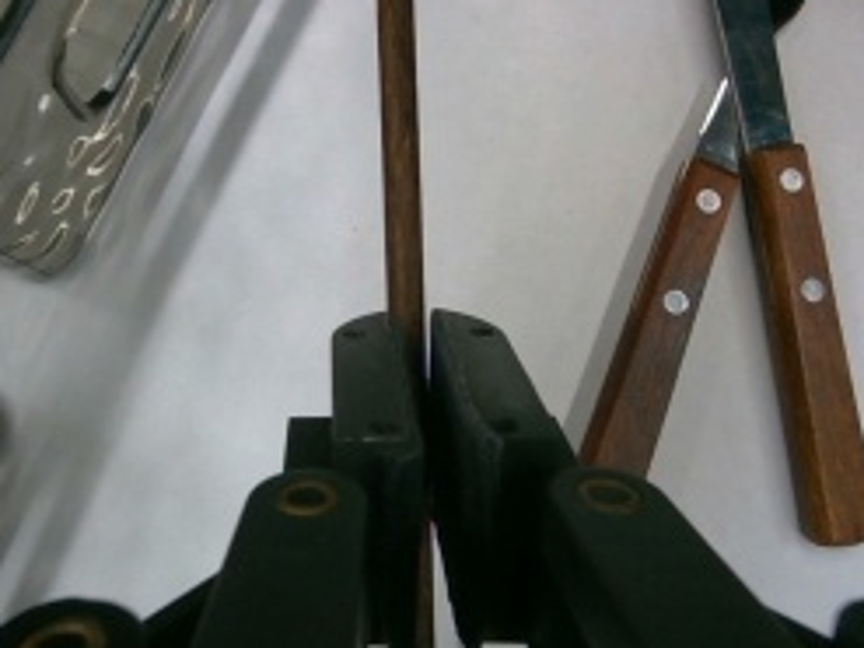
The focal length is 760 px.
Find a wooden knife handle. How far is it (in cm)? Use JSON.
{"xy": [830, 485], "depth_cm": 18.0}
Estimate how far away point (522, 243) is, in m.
0.192
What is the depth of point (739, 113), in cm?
19.0
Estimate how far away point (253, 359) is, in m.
0.186
